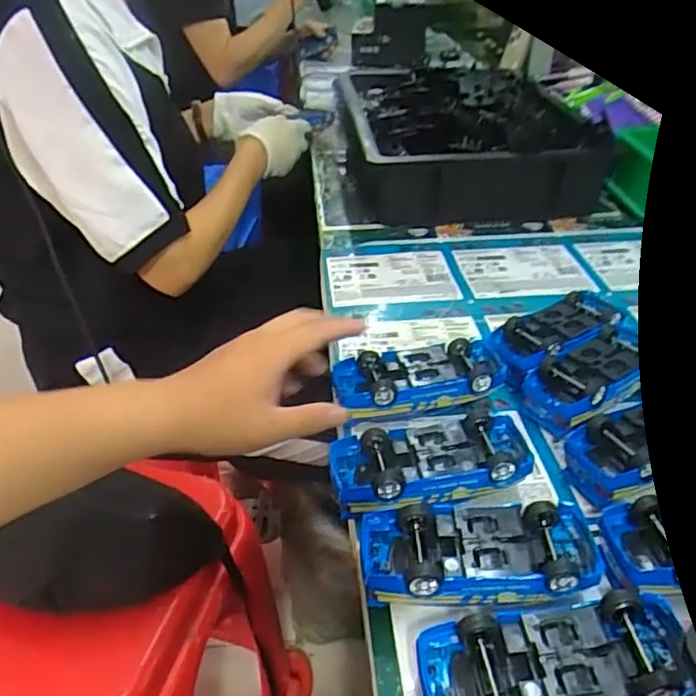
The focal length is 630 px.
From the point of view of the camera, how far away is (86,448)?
0.388 m

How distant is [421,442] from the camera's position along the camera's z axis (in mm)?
433

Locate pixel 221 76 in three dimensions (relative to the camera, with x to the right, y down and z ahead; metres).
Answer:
(-0.433, -0.927, 2.144)

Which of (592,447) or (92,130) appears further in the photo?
(92,130)

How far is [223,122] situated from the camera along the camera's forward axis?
3.580ft

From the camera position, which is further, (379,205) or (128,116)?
(379,205)

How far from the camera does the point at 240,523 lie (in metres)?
0.725

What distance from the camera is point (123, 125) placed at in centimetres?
69.0

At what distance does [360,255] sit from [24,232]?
39.3 centimetres

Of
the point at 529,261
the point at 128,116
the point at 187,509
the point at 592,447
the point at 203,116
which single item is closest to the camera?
the point at 592,447

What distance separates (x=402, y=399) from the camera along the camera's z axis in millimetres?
483

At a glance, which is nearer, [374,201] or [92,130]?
[92,130]

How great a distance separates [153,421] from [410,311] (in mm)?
342

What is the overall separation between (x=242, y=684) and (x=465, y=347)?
802mm

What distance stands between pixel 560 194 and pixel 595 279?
0.548 ft

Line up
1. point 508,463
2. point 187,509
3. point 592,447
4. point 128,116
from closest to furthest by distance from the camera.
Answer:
point 508,463 → point 592,447 → point 187,509 → point 128,116

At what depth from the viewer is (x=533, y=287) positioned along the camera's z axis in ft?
2.341

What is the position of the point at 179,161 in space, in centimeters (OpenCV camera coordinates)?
(-32.2, -35.5, 119.9)

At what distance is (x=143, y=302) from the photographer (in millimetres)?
762

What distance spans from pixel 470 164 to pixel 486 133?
0.195 m

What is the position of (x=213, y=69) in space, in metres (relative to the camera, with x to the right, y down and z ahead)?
(-0.445, -0.923, 2.087)

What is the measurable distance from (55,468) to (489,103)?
0.924 m

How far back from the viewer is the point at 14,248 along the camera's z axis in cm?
75.0
